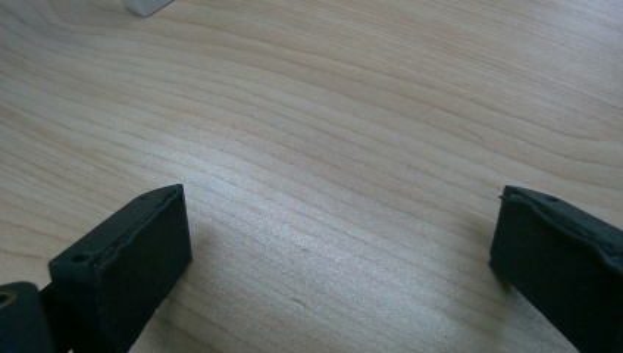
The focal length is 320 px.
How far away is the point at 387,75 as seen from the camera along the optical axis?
12.9 centimetres

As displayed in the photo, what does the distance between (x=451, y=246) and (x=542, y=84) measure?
0.269ft

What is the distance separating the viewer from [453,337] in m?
0.09

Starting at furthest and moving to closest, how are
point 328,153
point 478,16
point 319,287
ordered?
1. point 478,16
2. point 328,153
3. point 319,287

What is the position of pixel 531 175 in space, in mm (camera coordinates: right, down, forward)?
(76, -1, 109)

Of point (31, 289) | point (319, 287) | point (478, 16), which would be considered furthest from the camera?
point (478, 16)

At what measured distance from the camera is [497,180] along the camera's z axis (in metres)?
0.11

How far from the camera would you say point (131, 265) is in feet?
0.21

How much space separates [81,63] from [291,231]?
0.381 ft

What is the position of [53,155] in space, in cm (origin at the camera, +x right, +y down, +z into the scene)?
(-9.2, -0.8, 11.4)

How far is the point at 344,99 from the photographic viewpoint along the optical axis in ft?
0.41

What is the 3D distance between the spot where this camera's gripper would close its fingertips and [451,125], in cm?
5.2

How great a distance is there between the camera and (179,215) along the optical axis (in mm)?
80

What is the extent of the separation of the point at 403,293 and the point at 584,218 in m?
0.05

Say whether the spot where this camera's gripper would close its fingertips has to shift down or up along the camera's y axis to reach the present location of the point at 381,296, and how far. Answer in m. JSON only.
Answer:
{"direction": "down", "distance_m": 0.026}

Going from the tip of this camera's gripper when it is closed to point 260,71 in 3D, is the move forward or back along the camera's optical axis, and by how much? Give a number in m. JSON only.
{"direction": "forward", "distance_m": 0.019}

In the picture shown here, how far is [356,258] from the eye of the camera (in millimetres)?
97

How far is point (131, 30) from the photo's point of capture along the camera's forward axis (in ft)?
0.47

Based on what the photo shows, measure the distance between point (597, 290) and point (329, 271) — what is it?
0.06 metres

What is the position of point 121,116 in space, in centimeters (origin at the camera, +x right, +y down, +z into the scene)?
(-7.2, -2.3, 12.1)

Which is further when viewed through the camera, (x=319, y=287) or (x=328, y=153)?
(x=328, y=153)

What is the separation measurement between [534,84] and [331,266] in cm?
11.0

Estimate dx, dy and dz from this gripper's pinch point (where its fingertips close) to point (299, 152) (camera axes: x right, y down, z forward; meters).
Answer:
(-0.013, -0.017, 0.001)

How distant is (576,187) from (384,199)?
66 mm

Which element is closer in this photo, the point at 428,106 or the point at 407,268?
the point at 407,268

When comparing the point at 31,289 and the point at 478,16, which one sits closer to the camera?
the point at 31,289

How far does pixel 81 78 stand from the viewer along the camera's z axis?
0.425 ft
